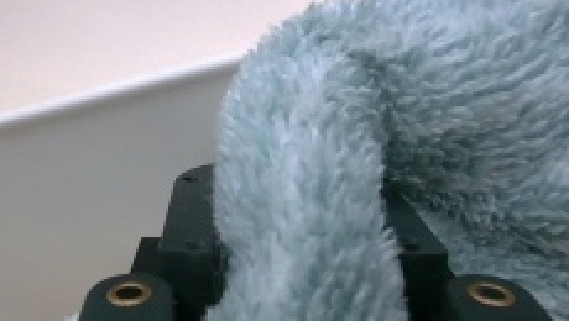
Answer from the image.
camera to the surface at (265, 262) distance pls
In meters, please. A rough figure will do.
0.07 m.

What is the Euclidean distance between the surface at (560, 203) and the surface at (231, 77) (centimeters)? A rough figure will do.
6 cm.

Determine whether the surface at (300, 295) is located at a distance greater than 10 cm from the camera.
No.

